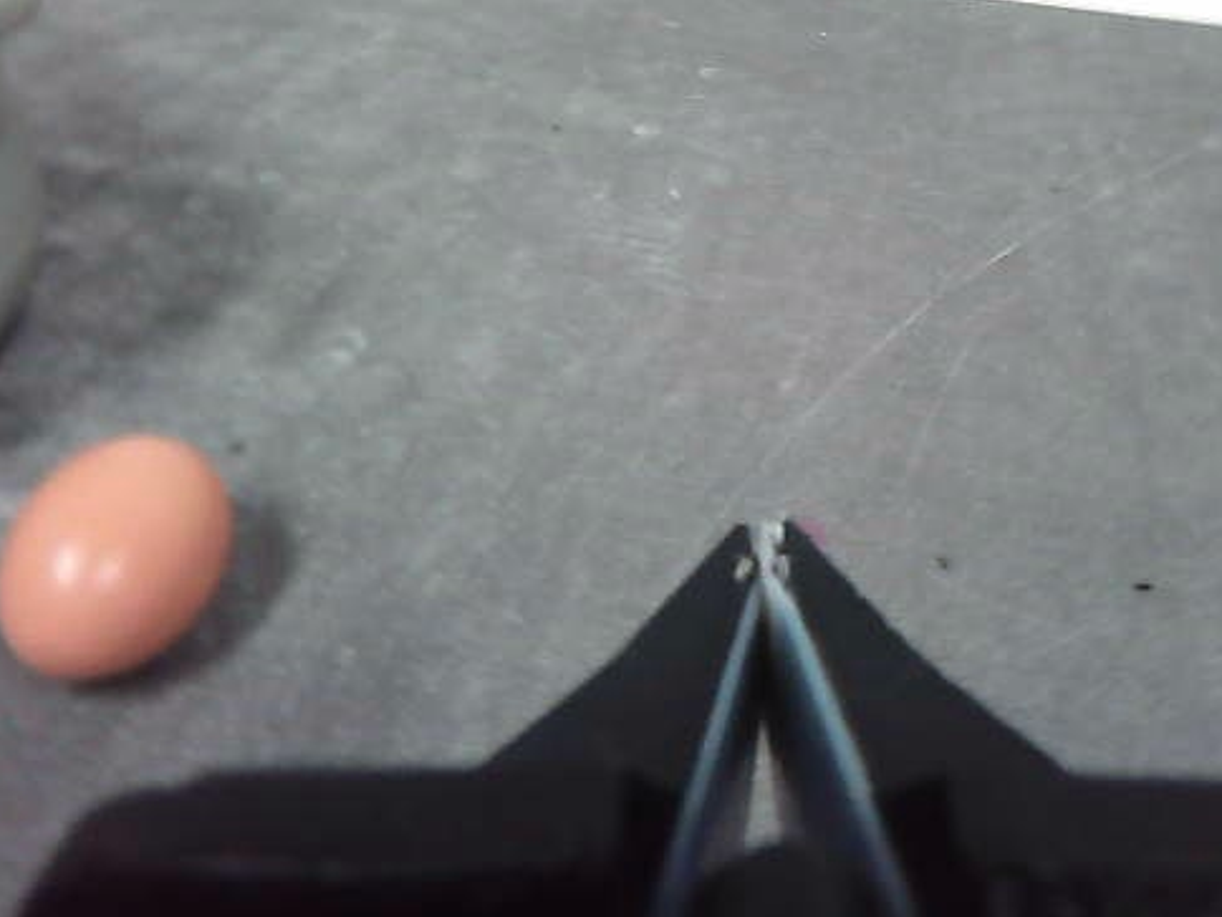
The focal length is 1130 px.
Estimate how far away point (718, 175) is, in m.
0.49
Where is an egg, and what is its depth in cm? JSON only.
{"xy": [112, 554], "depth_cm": 23.8}
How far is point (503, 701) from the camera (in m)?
0.26
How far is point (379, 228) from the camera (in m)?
0.43
